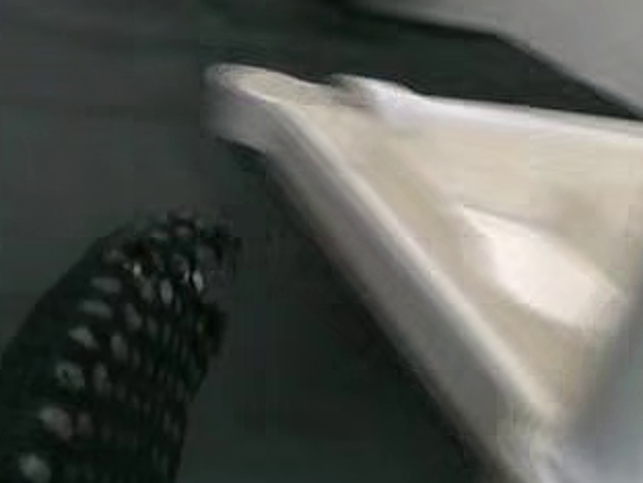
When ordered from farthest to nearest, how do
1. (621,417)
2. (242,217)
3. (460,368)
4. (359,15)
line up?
(359,15) > (242,217) > (460,368) > (621,417)

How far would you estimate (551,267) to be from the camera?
0.479m

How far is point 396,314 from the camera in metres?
0.405

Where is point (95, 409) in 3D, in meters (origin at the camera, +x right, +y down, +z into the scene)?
(-0.018, 0.013, 0.070)

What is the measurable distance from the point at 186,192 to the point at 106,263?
38.1cm

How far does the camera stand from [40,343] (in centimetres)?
7.3

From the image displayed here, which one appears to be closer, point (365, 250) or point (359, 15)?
point (365, 250)

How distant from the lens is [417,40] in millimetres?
885

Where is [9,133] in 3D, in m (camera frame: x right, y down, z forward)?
(-0.168, -0.059, 0.468)

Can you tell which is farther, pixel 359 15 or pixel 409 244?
pixel 359 15

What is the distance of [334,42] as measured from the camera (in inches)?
31.20

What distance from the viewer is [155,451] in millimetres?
80

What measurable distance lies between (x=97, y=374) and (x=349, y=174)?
39.6 cm

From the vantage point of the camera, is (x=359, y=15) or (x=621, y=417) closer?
(x=621, y=417)

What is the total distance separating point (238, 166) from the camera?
1.668 feet

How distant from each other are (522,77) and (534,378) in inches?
23.63

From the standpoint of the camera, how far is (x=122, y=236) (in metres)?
0.089

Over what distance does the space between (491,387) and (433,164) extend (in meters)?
0.221

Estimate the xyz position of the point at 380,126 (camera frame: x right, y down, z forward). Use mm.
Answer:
(39, -74, 539)

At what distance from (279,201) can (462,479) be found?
0.701 feet

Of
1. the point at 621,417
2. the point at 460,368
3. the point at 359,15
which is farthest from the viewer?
the point at 359,15

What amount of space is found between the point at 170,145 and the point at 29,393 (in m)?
0.448

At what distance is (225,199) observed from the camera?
46.7 centimetres
